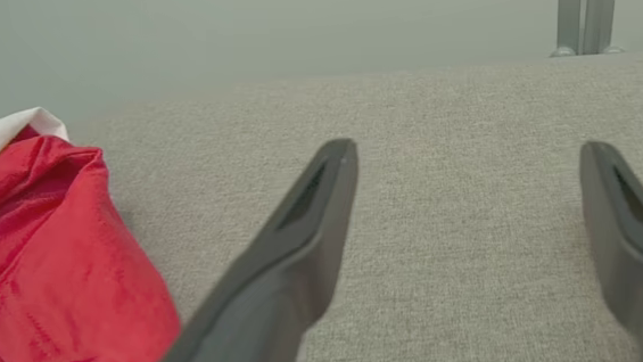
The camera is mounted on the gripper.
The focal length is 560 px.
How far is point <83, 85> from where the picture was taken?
It's 89.7 centimeters away.
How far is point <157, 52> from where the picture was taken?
It's 84.4 centimeters away.
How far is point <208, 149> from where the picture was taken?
It's 41.2 centimeters away.
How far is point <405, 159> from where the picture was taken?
It's 34.7 centimeters away.
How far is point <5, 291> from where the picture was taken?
It's 27.8 centimeters away.
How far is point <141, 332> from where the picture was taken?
It's 26.0 centimeters away.
